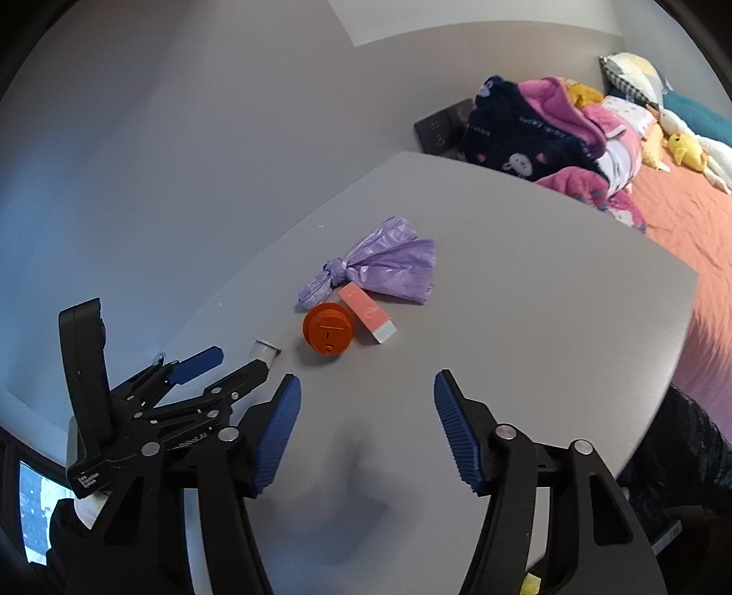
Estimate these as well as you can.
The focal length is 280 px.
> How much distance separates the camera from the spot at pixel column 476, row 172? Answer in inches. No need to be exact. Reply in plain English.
From the viewpoint of this photo, the spot at pixel column 476, row 172 is 13 inches away.
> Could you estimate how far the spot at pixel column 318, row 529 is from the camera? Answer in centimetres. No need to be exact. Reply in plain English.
The spot at pixel column 318, row 529 has a depth from the camera of 16 centimetres.
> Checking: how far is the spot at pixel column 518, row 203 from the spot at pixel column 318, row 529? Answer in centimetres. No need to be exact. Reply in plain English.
The spot at pixel column 518, row 203 and the spot at pixel column 318, row 529 are 37 centimetres apart.
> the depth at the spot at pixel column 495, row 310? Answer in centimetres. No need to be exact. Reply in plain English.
The spot at pixel column 495, row 310 appears at a camera distance of 21 centimetres.
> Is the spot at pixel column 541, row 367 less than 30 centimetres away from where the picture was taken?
yes
